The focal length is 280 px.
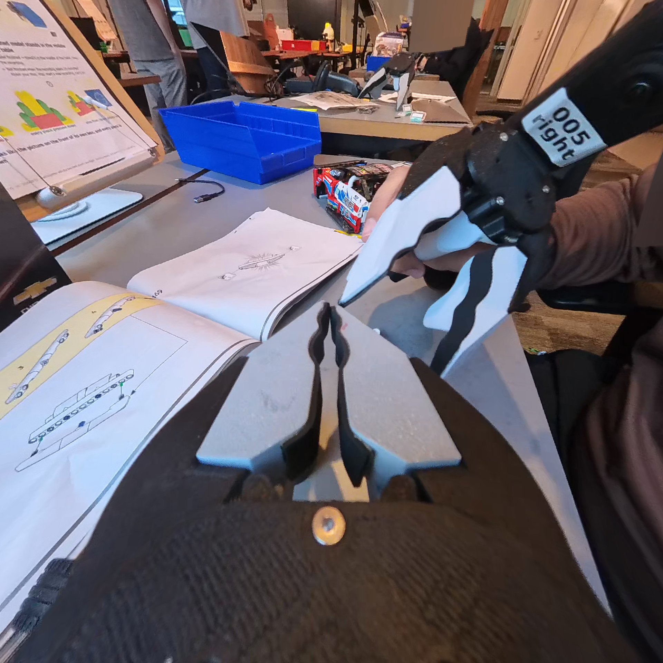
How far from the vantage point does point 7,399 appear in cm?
19.7

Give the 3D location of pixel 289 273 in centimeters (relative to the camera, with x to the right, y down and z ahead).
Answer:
(-5.2, -7.2, 34.5)

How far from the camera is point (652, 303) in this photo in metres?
0.33

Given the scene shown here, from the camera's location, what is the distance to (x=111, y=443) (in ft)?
0.59

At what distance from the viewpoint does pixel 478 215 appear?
176 millimetres

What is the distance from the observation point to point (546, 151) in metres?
0.17

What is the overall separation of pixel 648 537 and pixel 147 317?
42.8 centimetres

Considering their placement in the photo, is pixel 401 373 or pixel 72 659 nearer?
pixel 72 659

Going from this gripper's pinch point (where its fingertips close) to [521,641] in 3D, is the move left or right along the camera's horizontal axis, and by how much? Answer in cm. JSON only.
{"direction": "right", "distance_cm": 2.6}

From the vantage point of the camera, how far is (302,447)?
2.78 inches

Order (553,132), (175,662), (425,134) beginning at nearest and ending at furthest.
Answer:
1. (175,662)
2. (553,132)
3. (425,134)

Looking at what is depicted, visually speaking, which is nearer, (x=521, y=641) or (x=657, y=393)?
(x=521, y=641)

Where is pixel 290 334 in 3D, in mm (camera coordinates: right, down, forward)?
(-16, 1, 107)

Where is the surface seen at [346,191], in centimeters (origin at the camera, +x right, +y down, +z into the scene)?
(2.4, -22.5, 44.6)

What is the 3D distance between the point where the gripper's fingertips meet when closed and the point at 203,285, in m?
0.22

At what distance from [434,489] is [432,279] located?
0.908 feet

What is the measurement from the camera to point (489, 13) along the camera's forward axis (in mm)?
2630

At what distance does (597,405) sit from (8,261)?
1.966 feet

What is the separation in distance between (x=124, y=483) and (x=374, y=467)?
0.06 metres

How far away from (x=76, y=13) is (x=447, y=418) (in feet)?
25.31

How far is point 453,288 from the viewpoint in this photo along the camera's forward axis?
0.644 feet

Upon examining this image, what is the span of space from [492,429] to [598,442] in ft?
0.95

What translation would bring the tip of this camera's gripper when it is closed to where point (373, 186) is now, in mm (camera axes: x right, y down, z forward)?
(68, -217, 293)

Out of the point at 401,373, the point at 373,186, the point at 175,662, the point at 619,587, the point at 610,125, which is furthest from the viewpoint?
the point at 373,186

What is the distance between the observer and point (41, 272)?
289mm

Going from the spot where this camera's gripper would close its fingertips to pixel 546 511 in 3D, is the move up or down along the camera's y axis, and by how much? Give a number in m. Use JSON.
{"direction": "down", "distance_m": 0.051}
